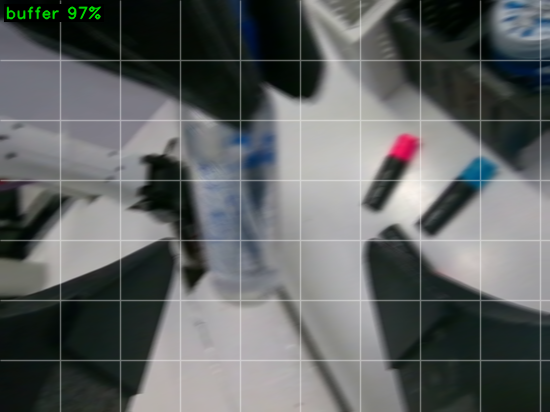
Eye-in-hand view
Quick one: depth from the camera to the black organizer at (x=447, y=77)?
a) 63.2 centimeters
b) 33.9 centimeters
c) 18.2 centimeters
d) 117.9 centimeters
b
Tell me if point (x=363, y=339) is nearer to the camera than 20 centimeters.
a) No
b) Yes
a
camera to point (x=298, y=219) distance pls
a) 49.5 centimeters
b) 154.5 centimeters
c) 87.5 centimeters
a
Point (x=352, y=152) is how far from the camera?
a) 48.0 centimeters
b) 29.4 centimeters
a
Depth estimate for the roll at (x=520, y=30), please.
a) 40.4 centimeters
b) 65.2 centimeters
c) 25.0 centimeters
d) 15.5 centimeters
c
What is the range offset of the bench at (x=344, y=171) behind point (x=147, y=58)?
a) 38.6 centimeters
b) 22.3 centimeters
a
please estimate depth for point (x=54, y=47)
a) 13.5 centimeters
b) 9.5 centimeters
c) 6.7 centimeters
b
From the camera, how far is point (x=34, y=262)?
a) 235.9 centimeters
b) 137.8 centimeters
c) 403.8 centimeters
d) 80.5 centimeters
d
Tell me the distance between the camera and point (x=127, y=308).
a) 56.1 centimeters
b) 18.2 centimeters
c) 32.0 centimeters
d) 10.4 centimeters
d
